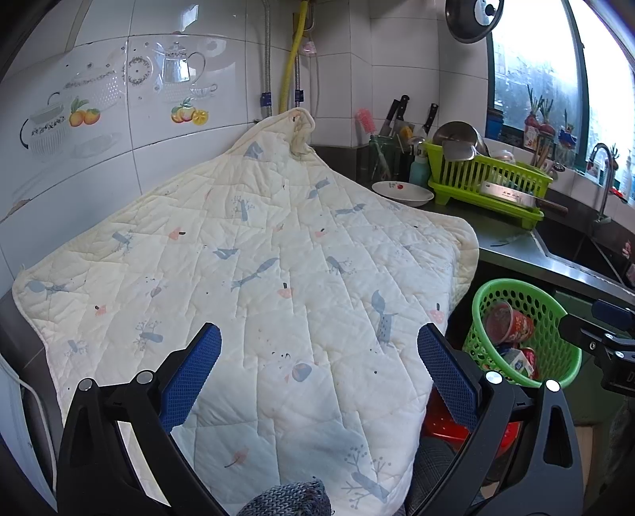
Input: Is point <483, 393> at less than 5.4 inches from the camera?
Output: Yes.
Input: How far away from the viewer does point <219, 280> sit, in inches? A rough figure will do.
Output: 14 inches.
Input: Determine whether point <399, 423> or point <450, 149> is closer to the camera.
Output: Point <399, 423>.
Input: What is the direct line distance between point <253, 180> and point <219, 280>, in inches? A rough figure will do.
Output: 10 inches.
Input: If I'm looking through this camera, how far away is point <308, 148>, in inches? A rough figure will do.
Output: 24 inches.
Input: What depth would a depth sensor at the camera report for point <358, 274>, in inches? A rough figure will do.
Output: 15 inches.
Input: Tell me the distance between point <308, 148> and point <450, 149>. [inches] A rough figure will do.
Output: 15 inches.
